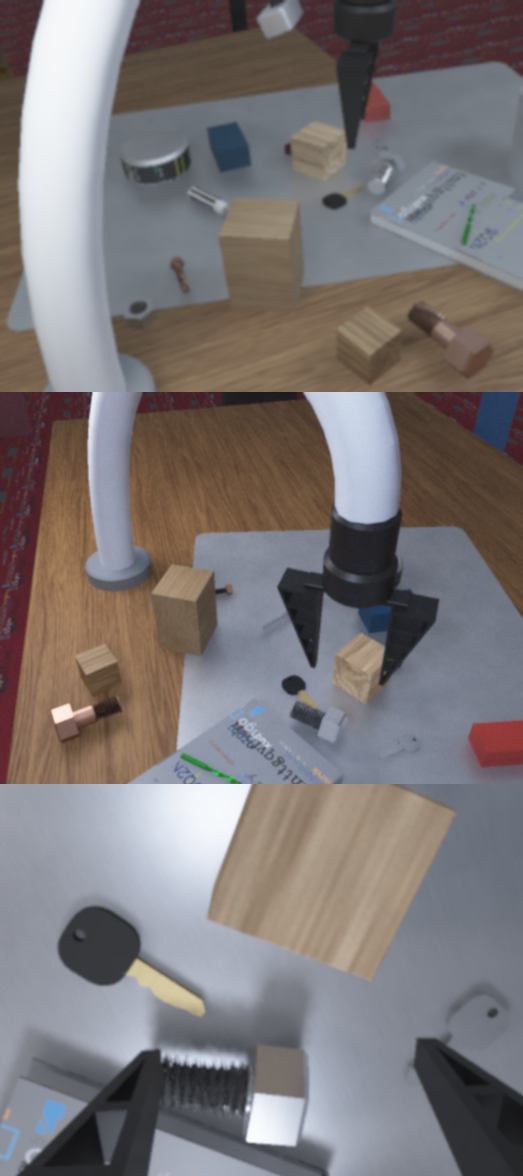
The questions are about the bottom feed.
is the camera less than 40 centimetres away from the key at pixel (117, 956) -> yes
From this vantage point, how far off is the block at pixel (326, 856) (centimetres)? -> 12.9 centimetres
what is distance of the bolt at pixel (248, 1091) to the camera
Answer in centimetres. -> 17.8 centimetres
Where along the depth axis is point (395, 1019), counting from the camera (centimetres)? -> 19.7 centimetres
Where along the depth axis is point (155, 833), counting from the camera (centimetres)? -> 17.0 centimetres
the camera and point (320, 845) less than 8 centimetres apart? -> no
